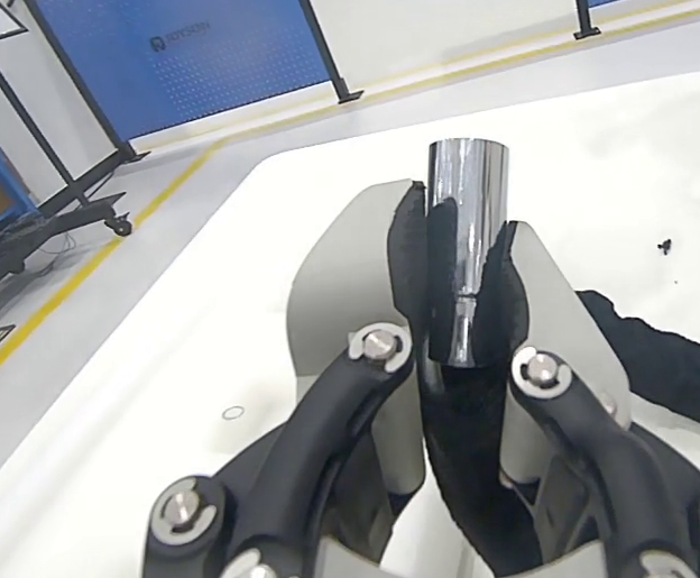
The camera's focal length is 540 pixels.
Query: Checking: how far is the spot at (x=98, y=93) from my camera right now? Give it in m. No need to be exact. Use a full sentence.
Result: The photo places the spot at (x=98, y=93) at a depth of 3.5 m.
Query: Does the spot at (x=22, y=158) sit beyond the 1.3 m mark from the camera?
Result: Yes
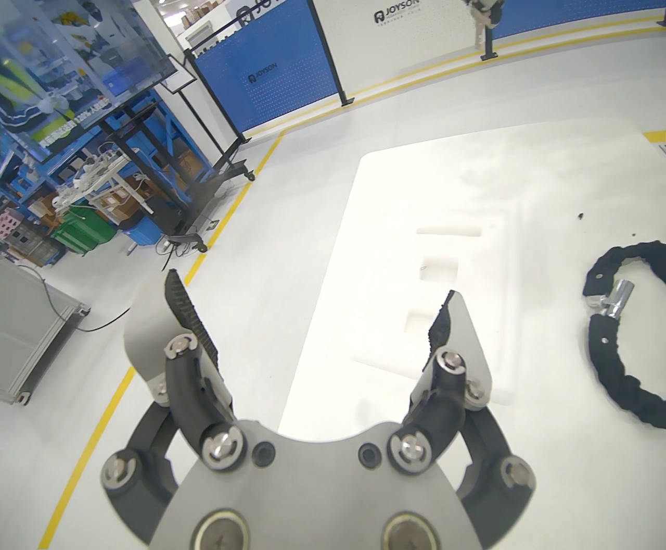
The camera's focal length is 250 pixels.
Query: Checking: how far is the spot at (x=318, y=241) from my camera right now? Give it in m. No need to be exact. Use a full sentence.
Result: The photo places the spot at (x=318, y=241) at a depth of 1.5 m.
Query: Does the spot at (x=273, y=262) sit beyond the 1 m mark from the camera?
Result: Yes
